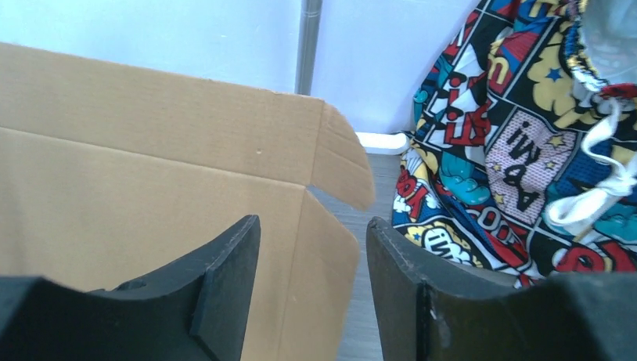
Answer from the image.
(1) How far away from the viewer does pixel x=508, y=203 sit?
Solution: Around 0.423 metres
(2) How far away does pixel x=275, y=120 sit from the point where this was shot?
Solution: Around 0.215 metres
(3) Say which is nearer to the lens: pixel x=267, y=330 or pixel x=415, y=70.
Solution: Pixel x=267, y=330
